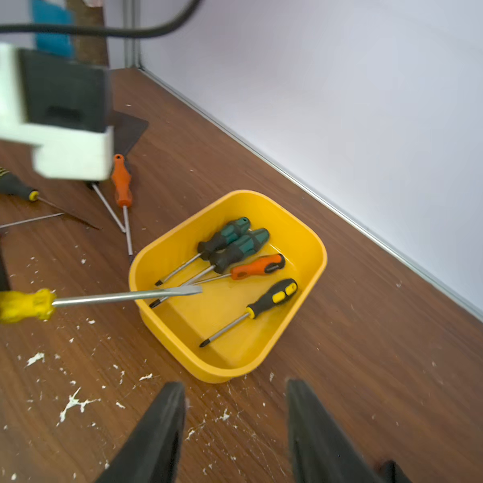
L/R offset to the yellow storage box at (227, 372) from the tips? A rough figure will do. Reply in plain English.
Taken left-right from the claw, the yellow storage box at (227, 372) is located 4 mm left.

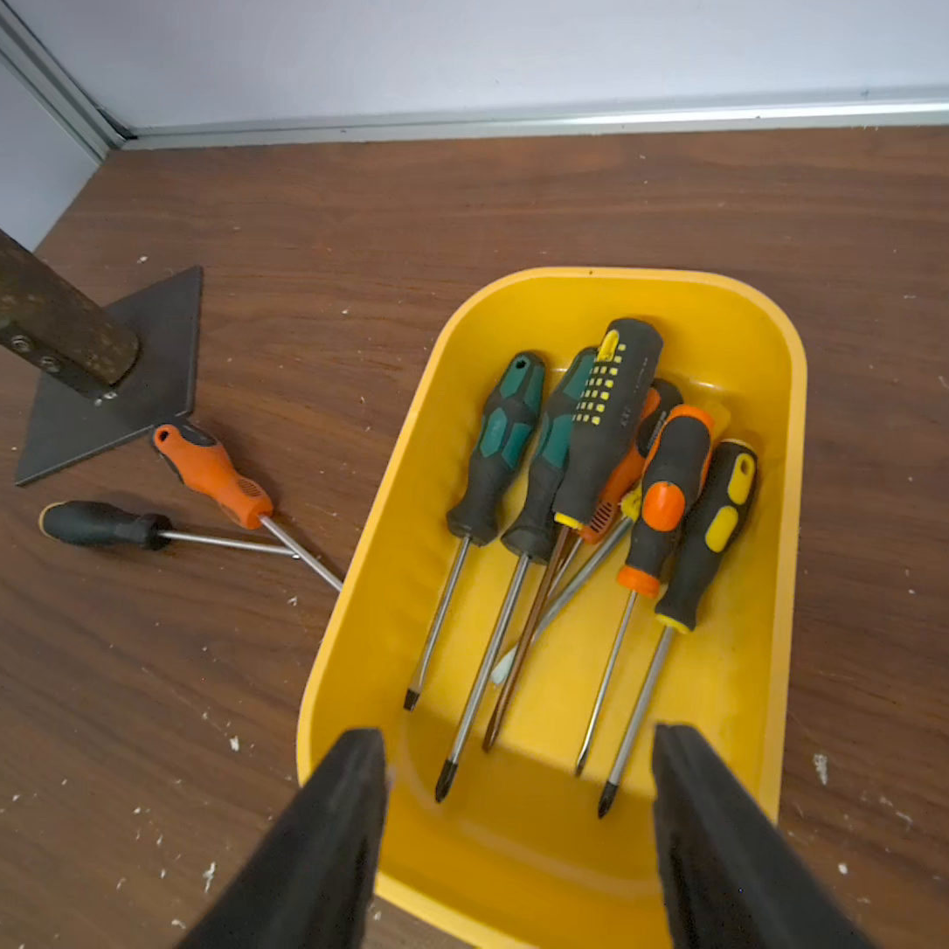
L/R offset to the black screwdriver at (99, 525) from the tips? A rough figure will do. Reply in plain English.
Taken left-right from the claw, the black screwdriver at (99, 525) is located 254 mm left.

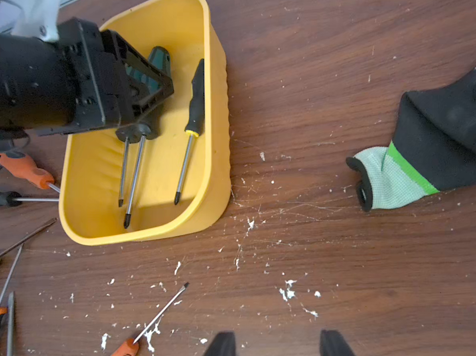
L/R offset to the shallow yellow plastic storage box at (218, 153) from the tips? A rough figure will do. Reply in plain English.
Taken left-right from the claw, the shallow yellow plastic storage box at (218, 153) is located 50 mm left.

